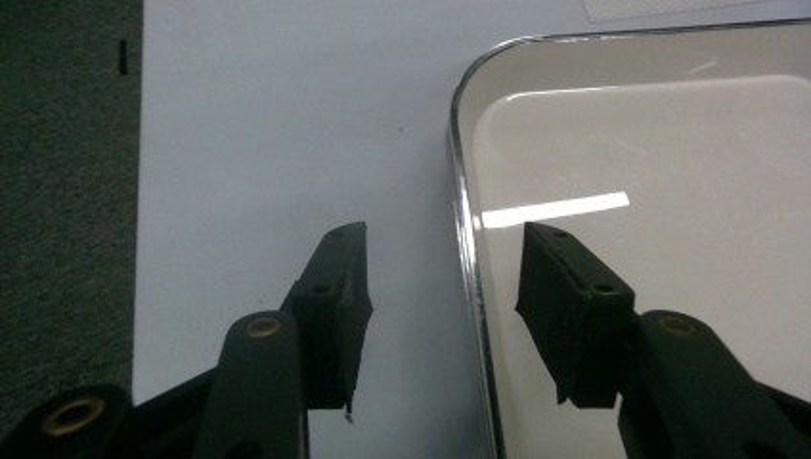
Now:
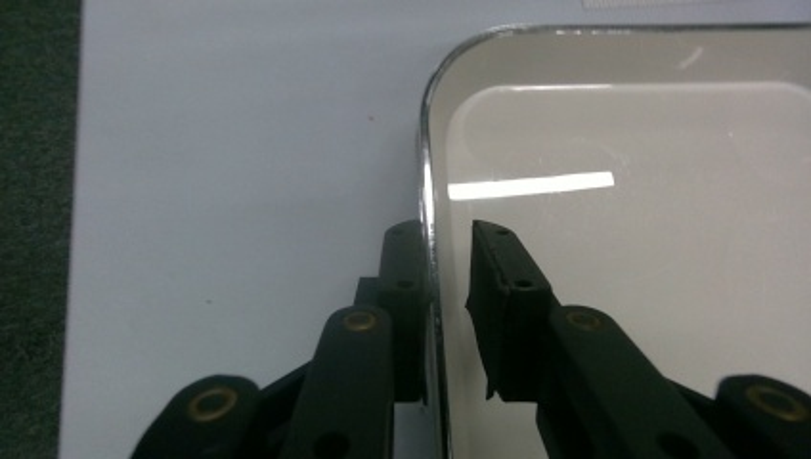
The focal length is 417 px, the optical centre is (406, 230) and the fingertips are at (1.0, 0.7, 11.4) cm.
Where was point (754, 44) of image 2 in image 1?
[754, 40]
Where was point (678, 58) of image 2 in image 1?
[683, 57]
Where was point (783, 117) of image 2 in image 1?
[790, 108]
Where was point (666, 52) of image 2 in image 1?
[672, 52]
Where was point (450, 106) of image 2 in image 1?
[474, 113]
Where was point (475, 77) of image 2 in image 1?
[495, 86]
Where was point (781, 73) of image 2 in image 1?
[782, 67]
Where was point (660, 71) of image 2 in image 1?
[667, 71]
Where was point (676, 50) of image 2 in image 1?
[681, 50]
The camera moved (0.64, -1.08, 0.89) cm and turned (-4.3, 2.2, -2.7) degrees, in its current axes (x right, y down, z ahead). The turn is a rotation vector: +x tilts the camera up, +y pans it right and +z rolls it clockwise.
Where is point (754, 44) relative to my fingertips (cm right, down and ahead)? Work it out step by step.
In image 1: (754, 40)
Lens distortion: small
With the camera's turn undone = (754, 40) rotated by (4.3, -2.2, 2.7) degrees = (749, 24)
Shift in y = 24 - 44 = -20 px
Pixels from centre = 24 - 230 = -206 px
Depth = (focal length * move down - pixels from centre * move ahead) / shift = (417 * (-1.08) - (-206) * 0.89) / (-20) = (-450.36 - (-183.34)) / (-20) = -267.02 / (-20) = 13.4 cm
Right of the camera = (x - centre x) * depth / focal length = (754 - 406) * 13.4 / 417 = 11.2 cm
Down from the camera = (y - centre y) * depth / focal length = (44 - 230) * 13.4 / 417 = -6.0 cm
From the fingertips = (right, down, depth) - fingertips = (11.2, -6.0, 13.4) - (1.0, 0.7, 11.4) = (10.2, -6.7, 2.0) cm
If I closed now, would that point be between the fingertips? no
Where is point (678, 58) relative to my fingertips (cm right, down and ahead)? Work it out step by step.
In image 1: (683, 57)
Lens distortion: small
With the camera's turn undone = (683, 57) rotated by (4.3, -2.2, 2.7) degrees = (678, 37)
Shift in y = 37 - 58 = -21 px
Pixels from centre = 37 - 230 = -193 px
Depth = (focal length * move down - pixels from centre * move ahead) / shift = (417 * (-1.08) - (-193) * 0.89) / (-21) = (-450.36 - (-171.77)) / (-21) = -278.59 / (-21) = 13.3 cm
Right of the camera = (x - centre x) * depth / focal length = (678 - 406) * 13.3 / 417 = 8.7 cm
Down from the camera = (y - centre y) * depth / focal length = (58 - 230) * 13.3 / 417 = -5.5 cm
From the fingertips = (right, down, depth) - fingertips = (8.7, -5.5, 13.3) - (1.0, 0.7, 11.4) = (7.7, -6.2, 1.9) cm
If I closed now, would that point be between the fingertips? no
